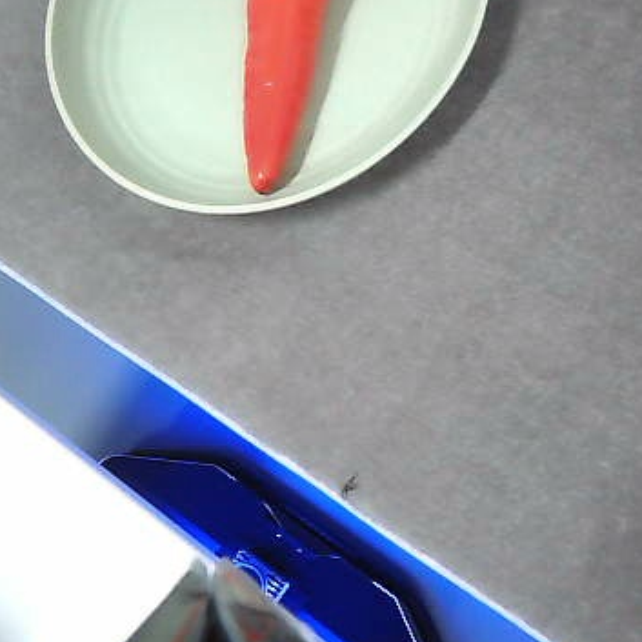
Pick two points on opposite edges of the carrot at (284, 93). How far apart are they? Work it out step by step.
Actual size: about 2.7 cm
Opposite edges: (244, 92), (307, 95)
Size in the image = sqrt((307 - 244)^2 + (95 - 92)^2) = 63 px
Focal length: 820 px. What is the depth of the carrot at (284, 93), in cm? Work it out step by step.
Distance from the camera = focal length * actual size / size in the image = 820 * 2.7 / 63 = 35.1 cm
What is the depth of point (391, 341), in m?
0.344
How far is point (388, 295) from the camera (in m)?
0.348
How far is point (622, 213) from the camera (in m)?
0.325
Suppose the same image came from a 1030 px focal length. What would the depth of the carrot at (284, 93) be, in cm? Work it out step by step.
Distance from the camera = focal length * actual size / size in the image = 1030 * 2.7 / 63 = 44.1 cm
